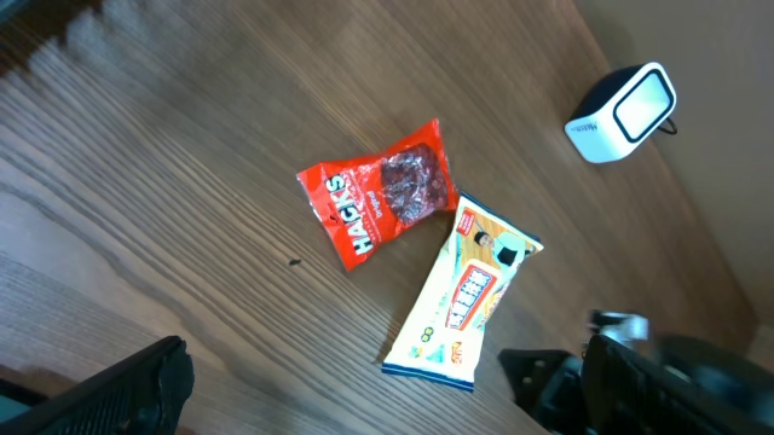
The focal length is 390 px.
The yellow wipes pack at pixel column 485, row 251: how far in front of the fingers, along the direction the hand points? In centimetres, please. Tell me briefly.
Approx. 34.7 cm.

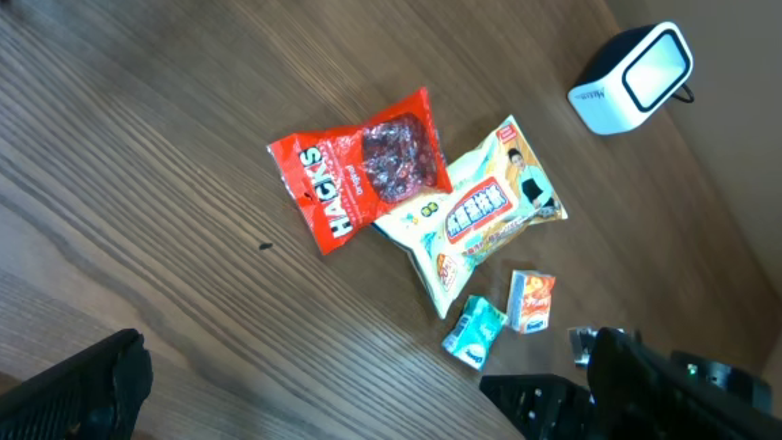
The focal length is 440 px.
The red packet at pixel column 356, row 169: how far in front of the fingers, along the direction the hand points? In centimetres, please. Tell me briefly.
Approx. 30.9 cm.

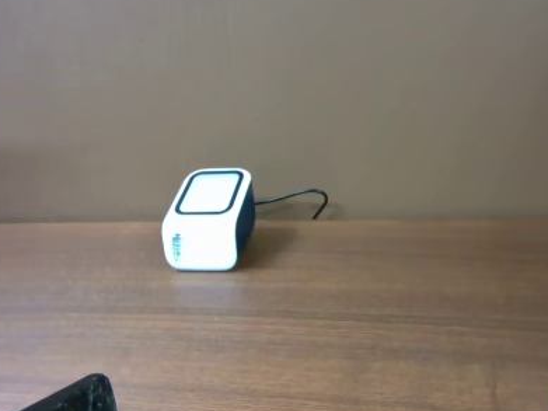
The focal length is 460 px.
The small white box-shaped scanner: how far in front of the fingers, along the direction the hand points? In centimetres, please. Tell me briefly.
Approx. 39.6 cm.

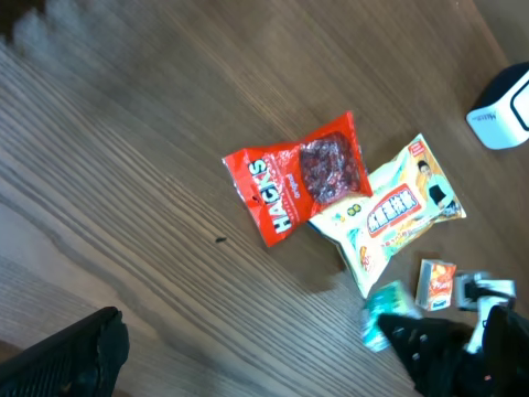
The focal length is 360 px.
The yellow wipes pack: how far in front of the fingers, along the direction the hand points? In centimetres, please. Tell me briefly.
Approx. 33.8 cm.

